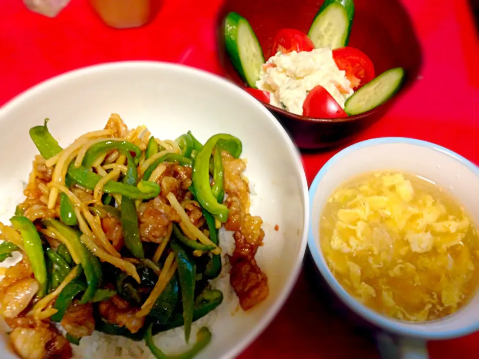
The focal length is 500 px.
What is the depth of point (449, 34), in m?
0.422
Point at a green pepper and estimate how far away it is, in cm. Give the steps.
Location: (88, 175)
Edges: (30, 135), (153, 197)
Size in the image = √((153 - 30)² + (197 - 135)²) = 138 px
Actual size ≈ 8.1 cm
Depth = focal length · actual size / size in the image = 500 · 8.1 / 138 = 29.3 cm
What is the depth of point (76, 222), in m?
0.288
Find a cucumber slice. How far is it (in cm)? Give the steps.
Location: (243, 48)
Edges: (231, 12), (255, 87)
Size in the image = √((255 - 231)² + (87 - 12)²) = 79 px
Actual size ≈ 5.4 cm
Depth = focal length · actual size / size in the image = 500 · 5.4 / 79 = 34.2 cm
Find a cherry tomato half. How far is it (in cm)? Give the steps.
Location: (291, 42)
Edges: (273, 43), (311, 41)
Size in the image = √((311 - 273)² + (43 - 41)²) = 38 px
Actual size ≈ 2.8 cm
Depth = focal length · actual size / size in the image = 500 · 2.8 / 38 = 36.8 cm
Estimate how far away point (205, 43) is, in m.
0.406
